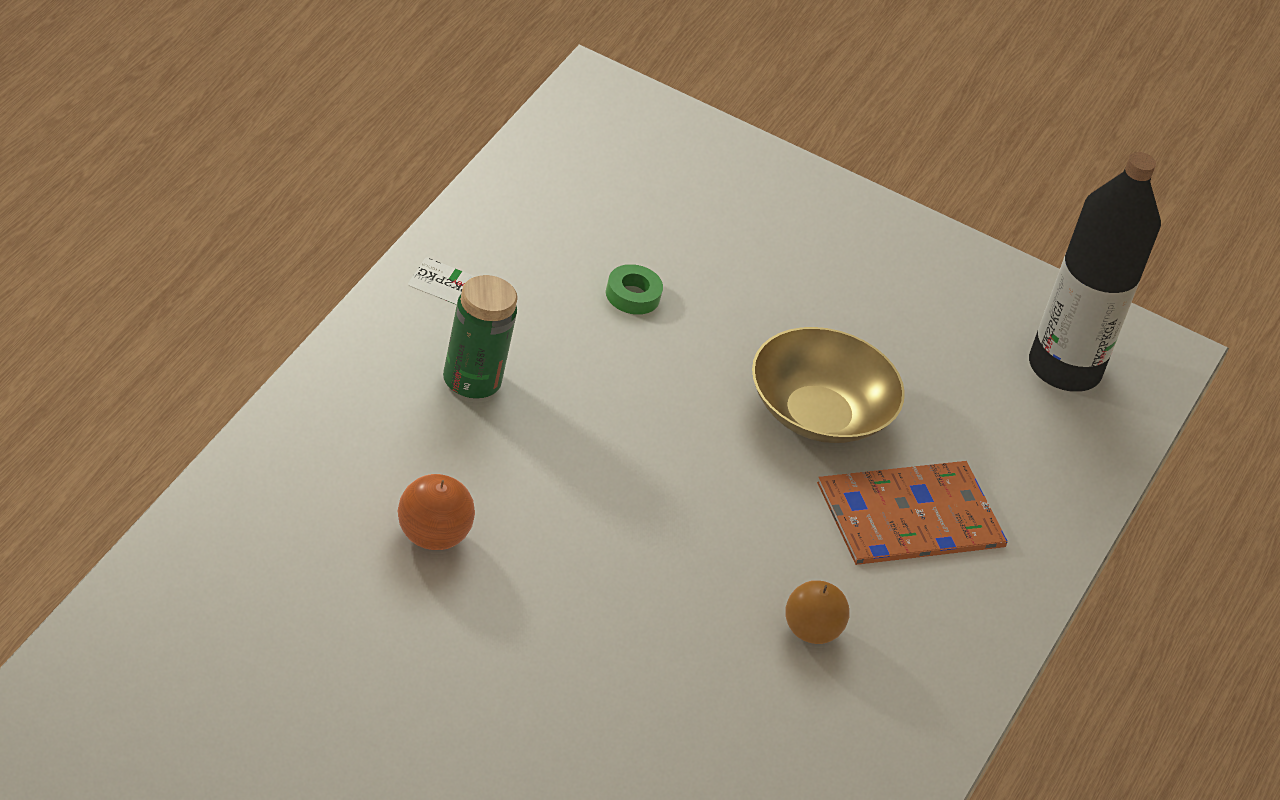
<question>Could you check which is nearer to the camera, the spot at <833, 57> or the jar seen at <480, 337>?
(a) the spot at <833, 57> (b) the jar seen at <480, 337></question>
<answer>(b) the jar seen at <480, 337></answer>
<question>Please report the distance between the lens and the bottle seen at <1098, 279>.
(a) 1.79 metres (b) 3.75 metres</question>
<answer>(b) 3.75 metres</answer>
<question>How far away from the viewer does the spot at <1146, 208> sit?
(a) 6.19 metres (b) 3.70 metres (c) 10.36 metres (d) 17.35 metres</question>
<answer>(b) 3.70 metres</answer>
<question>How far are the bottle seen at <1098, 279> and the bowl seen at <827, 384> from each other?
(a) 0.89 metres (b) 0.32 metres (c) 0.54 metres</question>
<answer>(b) 0.32 metres</answer>
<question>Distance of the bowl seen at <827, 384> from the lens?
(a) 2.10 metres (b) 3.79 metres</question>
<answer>(b) 3.79 metres</answer>
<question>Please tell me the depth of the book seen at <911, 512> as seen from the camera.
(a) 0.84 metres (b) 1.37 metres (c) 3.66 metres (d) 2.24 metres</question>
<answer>(c) 3.66 metres</answer>
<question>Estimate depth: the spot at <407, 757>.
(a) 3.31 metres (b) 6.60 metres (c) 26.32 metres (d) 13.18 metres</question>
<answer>(a) 3.31 metres</answer>
